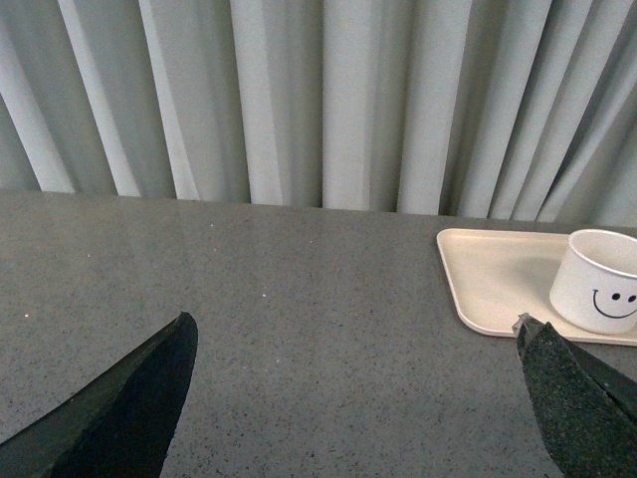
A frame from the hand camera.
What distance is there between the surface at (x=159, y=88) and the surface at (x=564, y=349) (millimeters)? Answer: 630 mm
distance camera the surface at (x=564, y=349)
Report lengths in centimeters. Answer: 8.4 cm
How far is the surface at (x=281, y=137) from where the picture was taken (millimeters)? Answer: 628 mm
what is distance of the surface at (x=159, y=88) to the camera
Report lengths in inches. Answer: 23.0 in
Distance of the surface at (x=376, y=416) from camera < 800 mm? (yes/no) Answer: yes
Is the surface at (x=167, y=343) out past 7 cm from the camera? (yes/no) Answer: yes
